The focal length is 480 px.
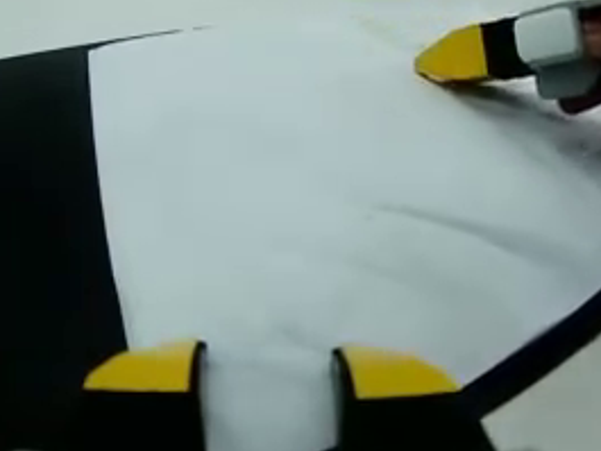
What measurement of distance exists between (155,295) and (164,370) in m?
0.043

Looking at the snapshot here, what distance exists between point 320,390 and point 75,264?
3.58 inches

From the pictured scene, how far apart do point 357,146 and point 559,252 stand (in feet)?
0.320

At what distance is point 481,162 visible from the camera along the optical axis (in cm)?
19.8

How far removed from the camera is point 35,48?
0.296m

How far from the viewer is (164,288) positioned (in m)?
0.145

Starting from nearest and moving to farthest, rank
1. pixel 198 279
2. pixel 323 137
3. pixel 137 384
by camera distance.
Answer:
pixel 137 384 → pixel 198 279 → pixel 323 137

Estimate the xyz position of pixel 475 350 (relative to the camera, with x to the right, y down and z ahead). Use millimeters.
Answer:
(50, 38, 130)

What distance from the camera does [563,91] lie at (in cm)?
19.9

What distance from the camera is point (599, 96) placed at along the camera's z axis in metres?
0.200

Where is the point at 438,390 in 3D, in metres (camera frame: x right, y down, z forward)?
(0.030, 0.037, 0.098)

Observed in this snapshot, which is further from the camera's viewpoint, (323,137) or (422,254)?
(323,137)

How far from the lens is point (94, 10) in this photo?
0.369 metres

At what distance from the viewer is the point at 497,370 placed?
13.0cm

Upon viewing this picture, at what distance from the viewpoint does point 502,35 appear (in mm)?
198

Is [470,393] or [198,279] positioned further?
[198,279]

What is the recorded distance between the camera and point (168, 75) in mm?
259

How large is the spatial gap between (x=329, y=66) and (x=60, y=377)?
220mm

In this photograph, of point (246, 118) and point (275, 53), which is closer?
point (246, 118)

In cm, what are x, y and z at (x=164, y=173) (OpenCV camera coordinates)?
(-5.6, -2.0, 18.9)

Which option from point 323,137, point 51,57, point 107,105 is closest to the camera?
point 323,137

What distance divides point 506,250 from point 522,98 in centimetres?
13.1
